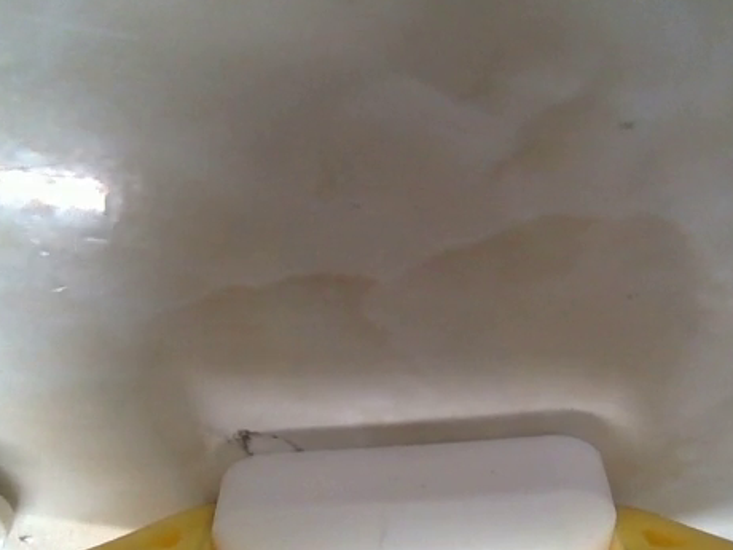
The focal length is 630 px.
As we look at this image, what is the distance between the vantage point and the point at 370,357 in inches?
2.93

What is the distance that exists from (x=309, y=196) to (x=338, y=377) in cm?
2.4

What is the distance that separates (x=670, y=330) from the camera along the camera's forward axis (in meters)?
0.07

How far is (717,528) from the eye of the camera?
93mm

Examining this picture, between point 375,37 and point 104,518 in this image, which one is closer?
point 375,37

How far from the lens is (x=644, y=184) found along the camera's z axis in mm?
61

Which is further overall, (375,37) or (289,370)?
(289,370)

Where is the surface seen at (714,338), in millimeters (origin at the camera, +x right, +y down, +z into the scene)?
(42, 8, 72)

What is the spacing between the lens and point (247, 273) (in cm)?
6.8

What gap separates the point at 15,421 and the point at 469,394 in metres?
0.06

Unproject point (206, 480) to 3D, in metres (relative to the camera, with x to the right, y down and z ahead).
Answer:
(-0.022, 0.029, 0.087)

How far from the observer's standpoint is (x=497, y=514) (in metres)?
0.08

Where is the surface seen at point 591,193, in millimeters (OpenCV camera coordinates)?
(23, -8, 62)

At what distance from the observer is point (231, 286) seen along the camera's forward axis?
2.72 inches

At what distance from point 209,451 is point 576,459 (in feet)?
0.16

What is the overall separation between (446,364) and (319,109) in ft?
0.11

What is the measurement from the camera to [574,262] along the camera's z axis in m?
0.07

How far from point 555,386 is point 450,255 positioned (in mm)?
24

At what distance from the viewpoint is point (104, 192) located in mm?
63
